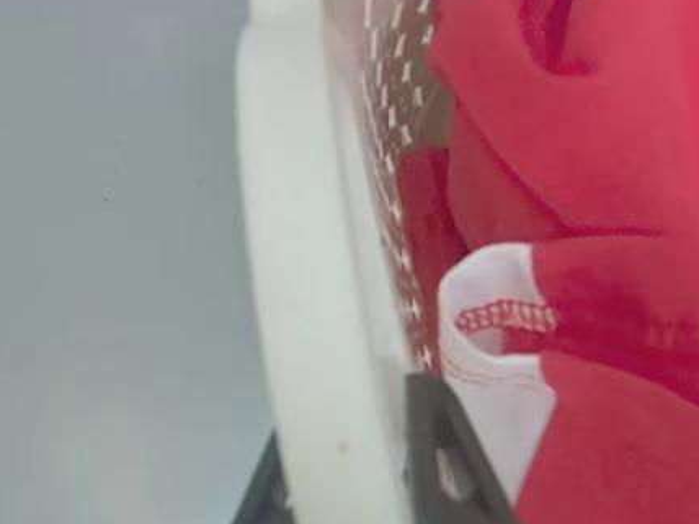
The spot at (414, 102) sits 162 mm from the camera.
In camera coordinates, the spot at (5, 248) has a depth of 230 mm.
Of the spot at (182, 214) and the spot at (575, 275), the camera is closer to the spot at (575, 275).
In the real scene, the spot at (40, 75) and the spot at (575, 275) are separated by 173 mm, point to point.
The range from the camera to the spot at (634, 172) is 132 mm.
